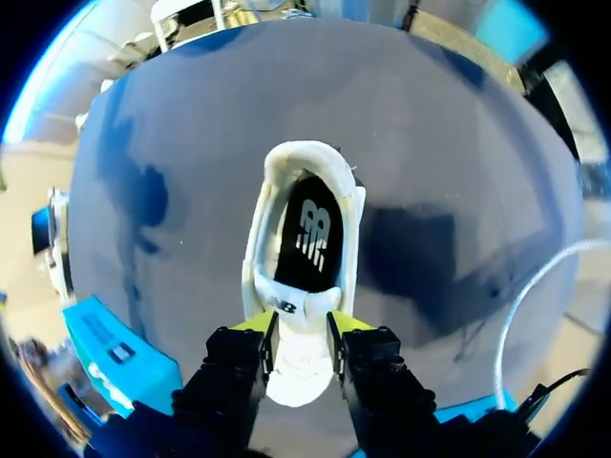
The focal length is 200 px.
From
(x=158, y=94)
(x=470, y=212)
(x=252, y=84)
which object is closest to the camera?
(x=470, y=212)

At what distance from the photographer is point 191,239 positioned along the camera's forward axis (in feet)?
0.79

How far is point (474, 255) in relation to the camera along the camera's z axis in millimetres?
191

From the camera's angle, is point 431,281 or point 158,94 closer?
point 431,281

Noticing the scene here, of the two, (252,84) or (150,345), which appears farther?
(150,345)

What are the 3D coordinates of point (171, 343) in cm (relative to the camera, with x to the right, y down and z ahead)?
(-23.9, 19.7, 26.6)

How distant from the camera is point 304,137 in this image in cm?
21.0

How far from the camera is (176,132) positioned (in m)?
0.23

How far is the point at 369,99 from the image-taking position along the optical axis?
195 millimetres

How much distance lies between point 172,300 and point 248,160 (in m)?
0.24

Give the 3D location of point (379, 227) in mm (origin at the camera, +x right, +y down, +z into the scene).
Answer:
(81, -7, 207)

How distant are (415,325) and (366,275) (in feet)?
0.33

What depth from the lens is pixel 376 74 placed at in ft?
0.62

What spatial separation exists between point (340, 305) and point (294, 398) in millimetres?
163

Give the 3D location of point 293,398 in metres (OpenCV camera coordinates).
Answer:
(-0.012, 0.193, 0.179)

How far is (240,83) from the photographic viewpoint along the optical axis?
21.4 centimetres

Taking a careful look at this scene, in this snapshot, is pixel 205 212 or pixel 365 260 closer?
pixel 365 260

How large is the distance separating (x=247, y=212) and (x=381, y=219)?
0.15 metres

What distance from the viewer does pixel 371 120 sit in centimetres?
19.8

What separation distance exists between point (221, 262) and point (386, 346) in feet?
0.71

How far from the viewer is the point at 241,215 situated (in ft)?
0.74

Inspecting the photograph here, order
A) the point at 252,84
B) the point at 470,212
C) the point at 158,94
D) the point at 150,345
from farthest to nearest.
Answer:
the point at 150,345 → the point at 158,94 → the point at 252,84 → the point at 470,212
